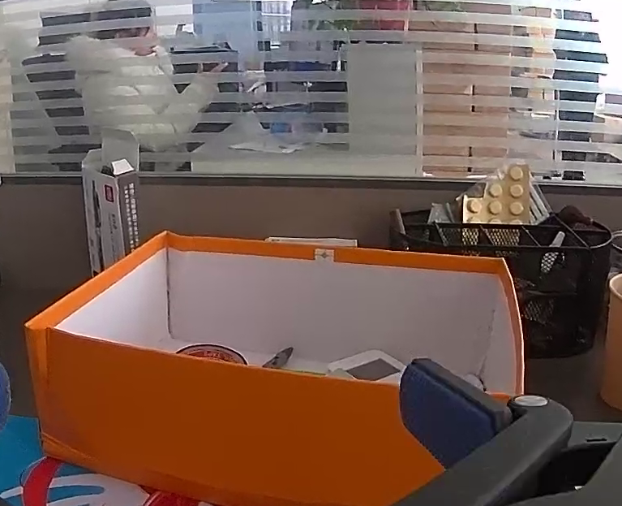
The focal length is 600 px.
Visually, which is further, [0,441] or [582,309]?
[582,309]

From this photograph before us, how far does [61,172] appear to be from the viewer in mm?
616

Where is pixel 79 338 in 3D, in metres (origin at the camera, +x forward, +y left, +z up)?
(0.323, 0.129, -0.050)

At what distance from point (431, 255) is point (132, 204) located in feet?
0.917

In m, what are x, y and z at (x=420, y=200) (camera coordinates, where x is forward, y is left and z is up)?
(0.591, -0.109, 0.051)

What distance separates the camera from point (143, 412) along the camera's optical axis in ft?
1.067

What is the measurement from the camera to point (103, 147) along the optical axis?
0.589m

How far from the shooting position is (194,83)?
0.578m

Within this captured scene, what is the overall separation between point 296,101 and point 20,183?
31.8 centimetres

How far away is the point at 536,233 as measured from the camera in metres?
0.552

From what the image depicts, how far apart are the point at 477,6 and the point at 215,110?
0.281 m

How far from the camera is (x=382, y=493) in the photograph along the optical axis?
0.304 metres

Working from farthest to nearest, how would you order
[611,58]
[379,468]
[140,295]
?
[611,58]
[140,295]
[379,468]

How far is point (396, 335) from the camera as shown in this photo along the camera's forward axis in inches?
19.20

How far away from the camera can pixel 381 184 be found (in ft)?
1.938

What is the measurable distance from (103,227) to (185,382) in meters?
0.309

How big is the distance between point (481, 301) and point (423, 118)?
20.3 centimetres

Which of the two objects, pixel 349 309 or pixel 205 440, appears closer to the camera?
pixel 205 440

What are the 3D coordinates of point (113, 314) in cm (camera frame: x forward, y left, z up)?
(43.7, 14.8, -4.8)

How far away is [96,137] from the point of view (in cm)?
60.2

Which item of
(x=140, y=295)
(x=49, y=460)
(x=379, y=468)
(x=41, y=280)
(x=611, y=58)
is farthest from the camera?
(x=41, y=280)

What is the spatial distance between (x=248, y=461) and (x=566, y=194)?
430 mm
